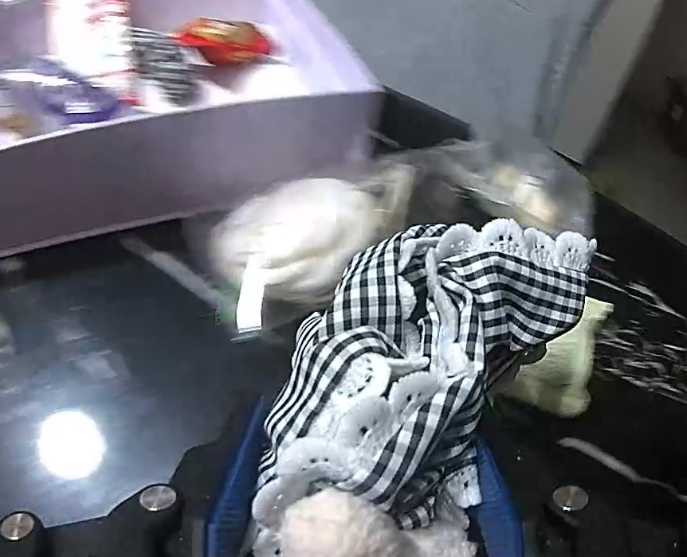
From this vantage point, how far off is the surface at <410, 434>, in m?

Looks like 0.088 m.

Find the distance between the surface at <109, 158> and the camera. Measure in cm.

18.2 cm or so.

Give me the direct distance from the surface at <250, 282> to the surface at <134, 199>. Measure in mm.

The distance is about 70 mm.

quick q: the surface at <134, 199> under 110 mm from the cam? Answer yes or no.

No

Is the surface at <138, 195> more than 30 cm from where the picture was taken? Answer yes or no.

No

